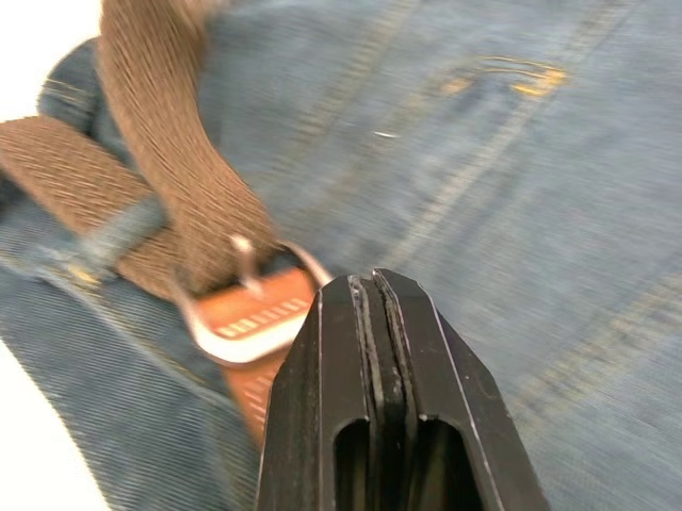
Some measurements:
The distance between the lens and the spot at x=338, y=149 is 17.3 centimetres.
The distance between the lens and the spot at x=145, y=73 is 10.5 centimetres.
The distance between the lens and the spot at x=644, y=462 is 10.3 centimetres.
